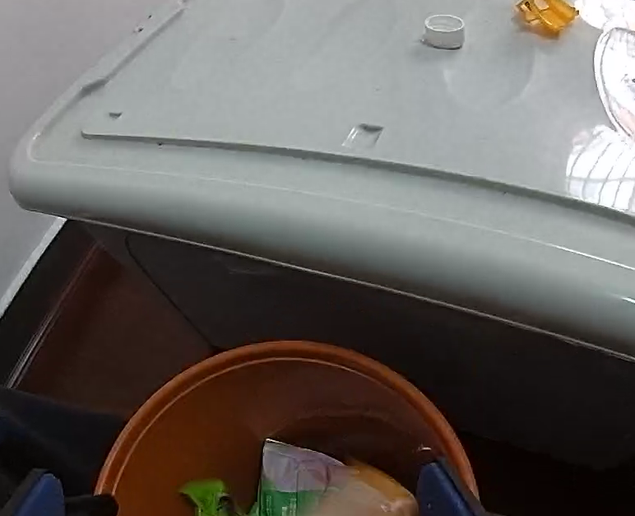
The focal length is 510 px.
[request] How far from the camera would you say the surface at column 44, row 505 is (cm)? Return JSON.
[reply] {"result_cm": 8.3}
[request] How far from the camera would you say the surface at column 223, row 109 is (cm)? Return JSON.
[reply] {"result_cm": 36.1}
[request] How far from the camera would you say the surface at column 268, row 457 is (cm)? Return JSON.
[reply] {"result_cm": 39.7}
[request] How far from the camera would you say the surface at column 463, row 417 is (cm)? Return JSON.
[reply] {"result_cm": 48.2}
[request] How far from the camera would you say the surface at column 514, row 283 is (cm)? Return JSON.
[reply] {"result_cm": 22.1}
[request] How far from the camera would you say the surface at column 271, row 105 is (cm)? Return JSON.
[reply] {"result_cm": 35.0}
